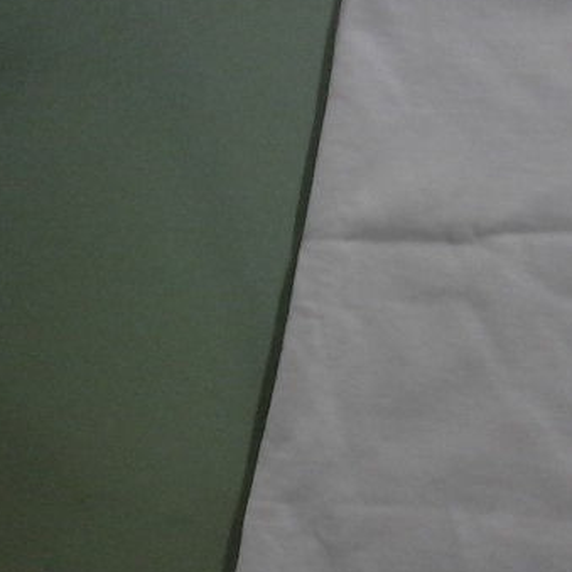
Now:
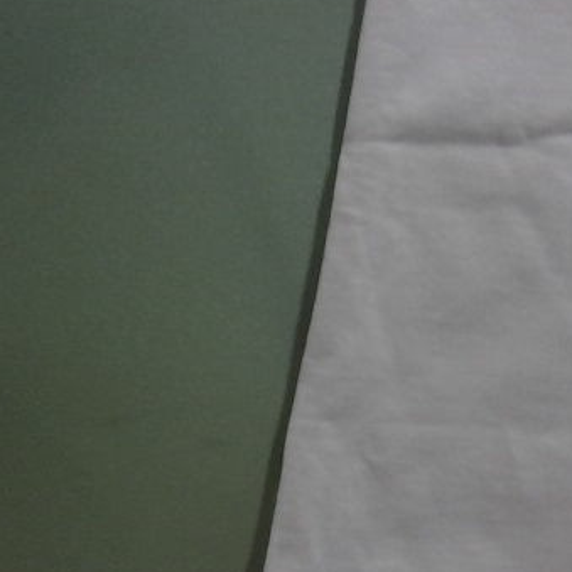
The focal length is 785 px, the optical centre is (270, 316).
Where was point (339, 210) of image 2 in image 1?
[298, 303]
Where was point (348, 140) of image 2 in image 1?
[307, 238]
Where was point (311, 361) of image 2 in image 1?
[270, 445]
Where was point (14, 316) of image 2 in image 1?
out of view
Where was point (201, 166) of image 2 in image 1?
[171, 261]
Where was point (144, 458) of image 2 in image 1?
[112, 536]
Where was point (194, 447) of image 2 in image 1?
[159, 526]
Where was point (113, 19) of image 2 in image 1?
[92, 123]
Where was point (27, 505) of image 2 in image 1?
out of view
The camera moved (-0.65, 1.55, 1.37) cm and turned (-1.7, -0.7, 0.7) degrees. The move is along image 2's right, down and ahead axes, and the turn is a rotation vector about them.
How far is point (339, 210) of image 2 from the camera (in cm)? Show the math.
Same point in image 1: (298, 303)
Lens distortion: small
Without the rotation = (298, 303) rotated by (1.7, 0.7, -0.7) degrees = (307, 279)
Shift in y = 279 − 210 = 69 px
Pixels from centre = 279 − 316 = -37 px
Depth = (focal length × move down − pixels from centre × move ahead) / shift = (785 × 1.55 − (-37) × 1.37) / 69 = (1216.75 − (-50.69)) / 69 = 1267.44 / 69 = 18.4 cm
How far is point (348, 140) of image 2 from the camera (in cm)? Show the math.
Same point in image 1: (307, 238)
Lens distortion: small
Without the rotation = (307, 238) rotated by (1.7, 0.7, -0.7) degrees = (316, 214)
Shift in y = 214 − 140 = 74 px
Pixels from centre = 214 − 316 = -102 px
Depth = (focal length × move down − pixels from centre × move ahead) / shift = (785 × 1.55 − (-102) × 1.37) / 74 = (1216.75 − (-139.74)) / 74 = 1356.49 / 74 = 18.3 cm
